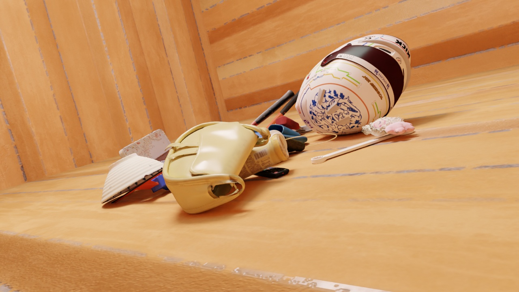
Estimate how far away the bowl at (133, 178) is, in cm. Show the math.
Opposite edges: (101, 198), (163, 163)
Physical span across the view ≈ 17.3 cm
Span in the image = √((163 − 101)² + (198 − 163)²) = 71 px
Focal length ≈ 370 px
Distance from the camera = focal length × physical span ÷ span in the image = 370 × 17.3 ÷ 71 = 90.2 cm
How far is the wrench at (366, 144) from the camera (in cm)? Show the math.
Opposite edges: (311, 163), (413, 131)
Physical span across the view ≈ 23.6 cm
Span in the image = √((413 − 311)² + (163 − 131)²) = 107 px
Distance from the camera = focal length × physical span ÷ span in the image = 370 × 23.6 ÷ 107 = 81.6 cm
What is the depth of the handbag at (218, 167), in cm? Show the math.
Opposite edges: (168, 145), (265, 144)
Physical span across the view ≈ 17.4 cm
Span in the image = √((265 − 168)² + (145 − 144)²) = 97 px
Distance from the camera = focal length × physical span ÷ span in the image = 370 × 17.4 ÷ 97 = 66.4 cm
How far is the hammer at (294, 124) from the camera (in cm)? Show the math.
Opposite edges: (276, 118), (310, 131)
Physical span across the view ≈ 11.7 cm
Span in the image = √((310 − 276)² + (131 − 118)²) = 36 px
Distance from the camera = focal length × physical span ÷ span in the image = 370 × 11.7 ÷ 36 = 120.2 cm
